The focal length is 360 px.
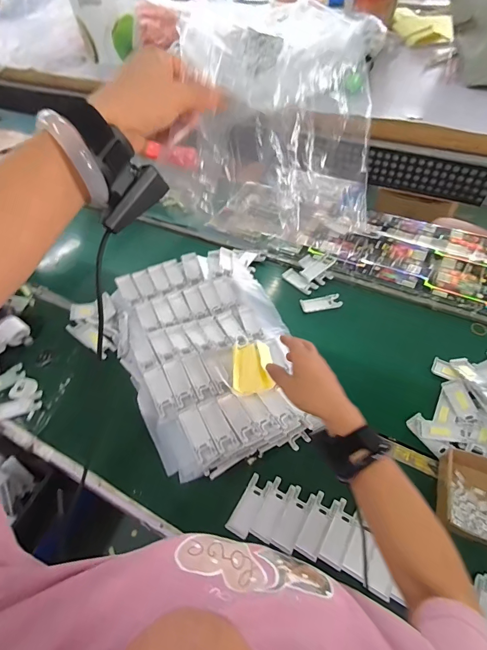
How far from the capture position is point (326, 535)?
62.5cm

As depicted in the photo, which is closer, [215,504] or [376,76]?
[376,76]

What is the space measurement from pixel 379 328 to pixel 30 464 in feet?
3.624

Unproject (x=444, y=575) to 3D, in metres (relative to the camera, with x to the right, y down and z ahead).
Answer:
(0.180, 0.224, 0.322)

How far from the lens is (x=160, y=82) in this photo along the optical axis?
1.012 ft

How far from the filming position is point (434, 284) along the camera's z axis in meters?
1.008

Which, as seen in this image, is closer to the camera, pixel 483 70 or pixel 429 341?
pixel 483 70

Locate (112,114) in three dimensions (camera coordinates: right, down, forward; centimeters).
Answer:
(-10.2, -16.4, 28.0)

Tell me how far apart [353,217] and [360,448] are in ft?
3.210

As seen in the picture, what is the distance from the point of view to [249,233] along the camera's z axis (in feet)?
3.950

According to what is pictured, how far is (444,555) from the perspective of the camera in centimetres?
33.3

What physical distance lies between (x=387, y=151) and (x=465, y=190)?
0.263 feet

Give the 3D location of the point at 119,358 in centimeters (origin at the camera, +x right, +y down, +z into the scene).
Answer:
(-30.4, 8.1, 88.1)

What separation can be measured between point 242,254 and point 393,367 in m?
0.553

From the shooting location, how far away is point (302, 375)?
460 mm

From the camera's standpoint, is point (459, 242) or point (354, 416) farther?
point (459, 242)

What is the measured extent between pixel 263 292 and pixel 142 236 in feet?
2.058

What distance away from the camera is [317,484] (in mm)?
672

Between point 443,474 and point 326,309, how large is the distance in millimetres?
475

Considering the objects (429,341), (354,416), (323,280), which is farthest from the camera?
(323,280)

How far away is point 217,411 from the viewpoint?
70.0cm

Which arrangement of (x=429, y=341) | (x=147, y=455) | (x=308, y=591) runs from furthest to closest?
(x=429, y=341) > (x=147, y=455) > (x=308, y=591)

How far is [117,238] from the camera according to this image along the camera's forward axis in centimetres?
122.1
